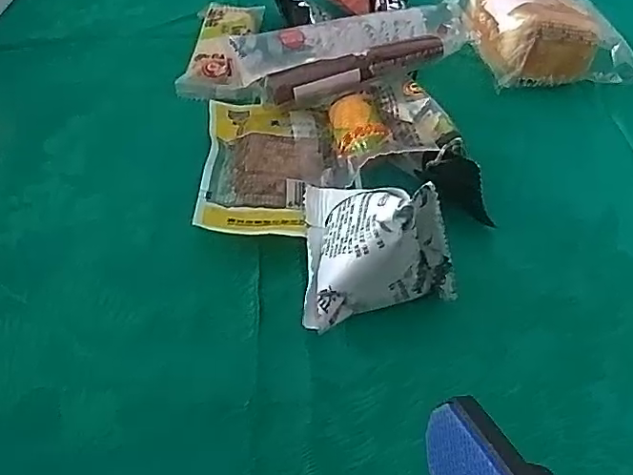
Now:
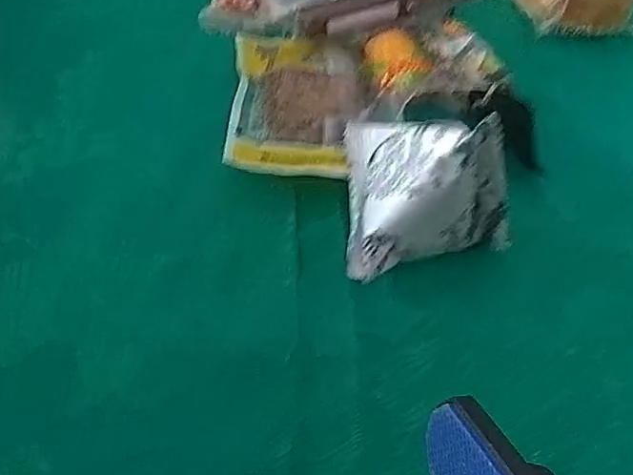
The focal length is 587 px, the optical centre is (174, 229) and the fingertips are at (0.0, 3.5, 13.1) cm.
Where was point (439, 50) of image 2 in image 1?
[398, 112]
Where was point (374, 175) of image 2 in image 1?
[328, 236]
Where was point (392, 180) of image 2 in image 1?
[343, 240]
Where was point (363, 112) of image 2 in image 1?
[323, 174]
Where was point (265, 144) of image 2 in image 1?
[232, 208]
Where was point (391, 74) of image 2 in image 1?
[348, 140]
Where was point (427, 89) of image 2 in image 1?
[382, 152]
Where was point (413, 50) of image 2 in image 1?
[370, 115]
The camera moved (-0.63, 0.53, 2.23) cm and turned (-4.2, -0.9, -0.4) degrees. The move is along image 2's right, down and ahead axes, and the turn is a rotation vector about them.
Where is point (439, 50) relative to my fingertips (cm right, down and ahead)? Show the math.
In image 1: (398, 112)
Lens distortion: too large to triangulate
Depth by eye ≈ 21.4 cm
Right of the camera ≈ 10.8 cm
Down from the camera ≈ -7.3 cm
Offset = (right, down, depth) - fingertips = (10.8, -7.3, 21.4) - (0.0, 3.5, 13.1) = (10.8, -10.8, 8.3) cm
Is that point where the fingertips would close? no
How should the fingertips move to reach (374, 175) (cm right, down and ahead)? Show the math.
In image 1: (328, 236)
Lens distortion: too large to triangulate
Depth by eye ≈ 17.6 cm
Right of the camera ≈ 6.3 cm
Down from the camera ≈ -1.7 cm
Offset = (right, down, depth) - fingertips = (6.3, -1.7, 17.6) - (0.0, 3.5, 13.1) = (6.3, -5.2, 4.5) cm
Is that point where the fingertips would close? no
